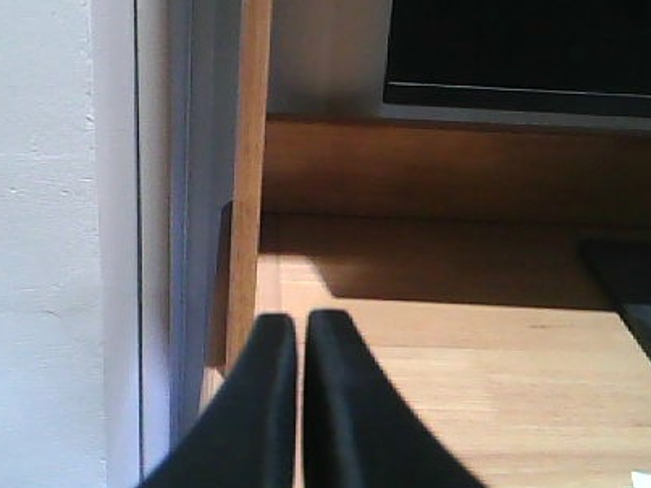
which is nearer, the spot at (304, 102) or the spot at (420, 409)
the spot at (420, 409)
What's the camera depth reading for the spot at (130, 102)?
approximately 16.0 inches
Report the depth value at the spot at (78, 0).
approximately 13.7 inches
